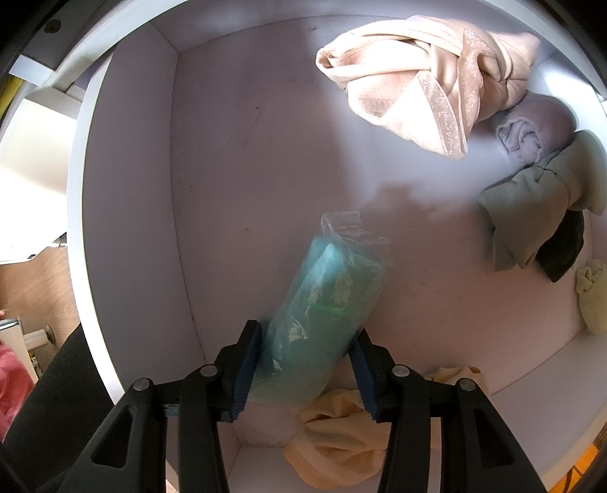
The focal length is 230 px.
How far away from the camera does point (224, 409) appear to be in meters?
0.06

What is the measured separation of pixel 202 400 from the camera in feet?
0.20

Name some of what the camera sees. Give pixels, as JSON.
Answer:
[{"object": "white box", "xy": [128, 197]}, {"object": "plastic bag", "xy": [326, 299]}]

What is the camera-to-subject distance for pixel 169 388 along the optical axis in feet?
0.22

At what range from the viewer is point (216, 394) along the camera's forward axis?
0.223 feet
